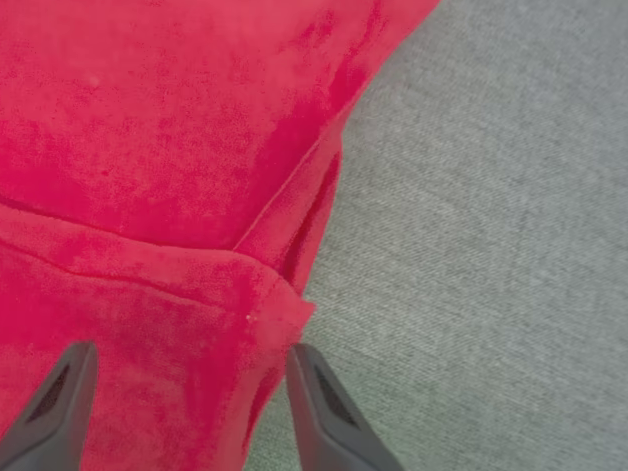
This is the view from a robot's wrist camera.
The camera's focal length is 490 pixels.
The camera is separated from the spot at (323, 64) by 154 mm.
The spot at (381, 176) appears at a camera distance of 165 mm.
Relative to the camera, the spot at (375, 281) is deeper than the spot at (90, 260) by 33 mm.
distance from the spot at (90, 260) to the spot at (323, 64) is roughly 88 mm
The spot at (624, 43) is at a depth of 215 mm.
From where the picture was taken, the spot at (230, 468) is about 122 mm away.
